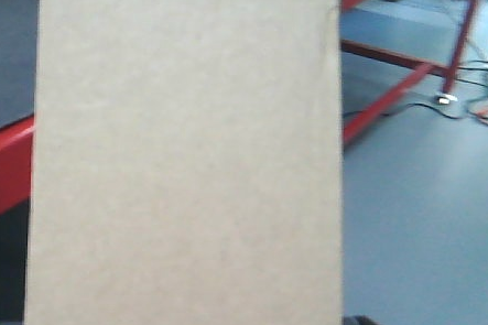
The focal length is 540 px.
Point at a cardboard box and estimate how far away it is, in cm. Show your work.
Location: (185, 237)
Edges: (30, 224), (340, 224)
Span in pixels = 340 − 30 = 310 px
Actual span ≈ 4.8 cm
Distance from the camera = focal length × actual span / span in pixels = 540 × 4.8 / 310 = 8.4 cm
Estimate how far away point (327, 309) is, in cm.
8.1
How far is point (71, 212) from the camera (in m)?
0.08
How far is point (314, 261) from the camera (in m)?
0.08
